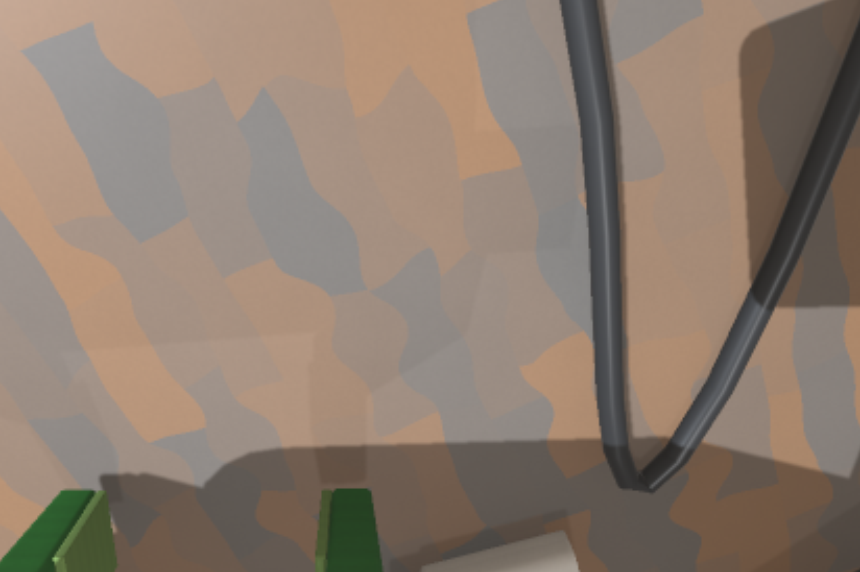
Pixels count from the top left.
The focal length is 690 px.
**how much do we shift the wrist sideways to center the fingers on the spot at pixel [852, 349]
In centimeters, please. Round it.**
Centering the tool tip on the spot at pixel [852, 349] calls for a sideways translation of 12 centimeters right.

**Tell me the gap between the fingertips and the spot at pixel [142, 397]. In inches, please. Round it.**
From the end effector fingertips to the spot at pixel [142, 397] it is 1 inch.

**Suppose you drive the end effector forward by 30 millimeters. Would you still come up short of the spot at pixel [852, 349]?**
No

